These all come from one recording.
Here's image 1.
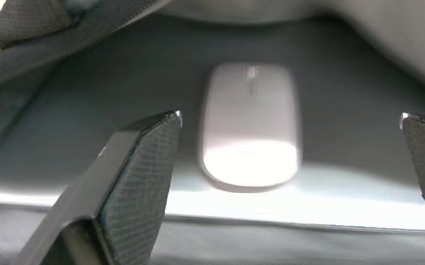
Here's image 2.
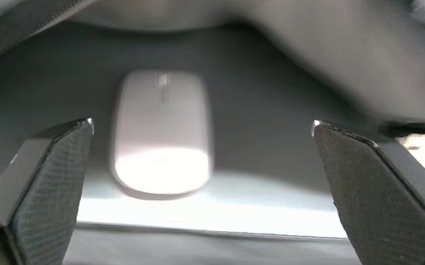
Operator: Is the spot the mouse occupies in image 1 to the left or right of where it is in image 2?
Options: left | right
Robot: right
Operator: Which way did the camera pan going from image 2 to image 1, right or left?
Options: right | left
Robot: left
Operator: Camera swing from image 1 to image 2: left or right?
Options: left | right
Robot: right
